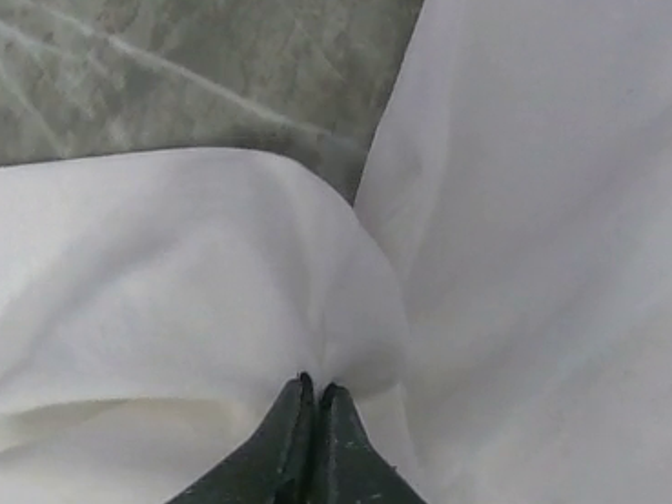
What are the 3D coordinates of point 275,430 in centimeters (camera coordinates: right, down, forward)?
(-0.9, 2.8, 11.1)

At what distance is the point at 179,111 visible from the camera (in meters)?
0.173

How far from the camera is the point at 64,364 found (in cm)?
17.9

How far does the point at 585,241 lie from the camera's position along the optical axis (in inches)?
6.80

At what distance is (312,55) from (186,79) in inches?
1.18

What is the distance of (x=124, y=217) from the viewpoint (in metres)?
0.178

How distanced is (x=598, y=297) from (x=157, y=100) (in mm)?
117

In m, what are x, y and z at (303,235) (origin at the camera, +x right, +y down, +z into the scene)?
(-0.008, -0.004, 0.172)

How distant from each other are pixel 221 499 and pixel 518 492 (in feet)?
0.405

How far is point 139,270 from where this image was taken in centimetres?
17.6

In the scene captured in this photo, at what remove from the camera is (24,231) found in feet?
0.593

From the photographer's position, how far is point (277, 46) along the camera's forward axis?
0.557 ft

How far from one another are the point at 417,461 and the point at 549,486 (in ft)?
0.116

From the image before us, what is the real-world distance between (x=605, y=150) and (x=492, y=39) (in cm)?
3.7

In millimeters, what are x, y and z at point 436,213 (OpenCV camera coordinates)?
(24, -9, 172)

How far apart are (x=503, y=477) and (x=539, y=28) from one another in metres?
0.112

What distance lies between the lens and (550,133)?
0.169m

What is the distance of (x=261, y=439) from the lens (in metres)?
0.107
